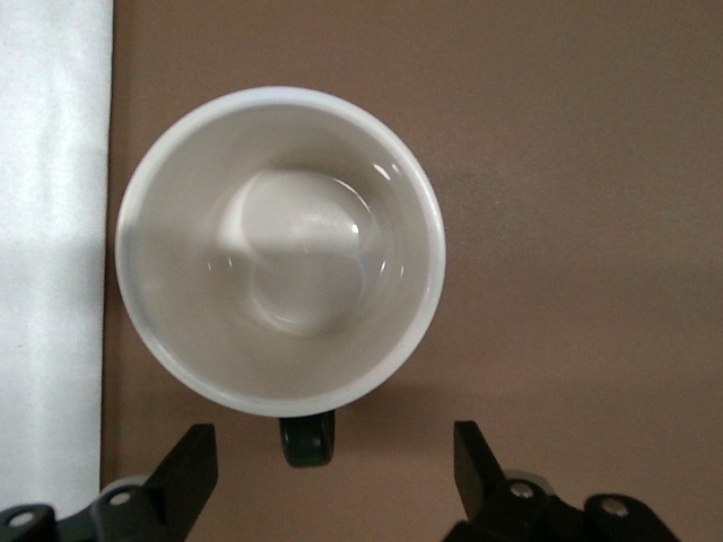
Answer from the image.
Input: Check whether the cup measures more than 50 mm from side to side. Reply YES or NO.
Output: YES
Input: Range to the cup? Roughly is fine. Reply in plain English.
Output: The cup lies at roughly 210 mm from the camera.
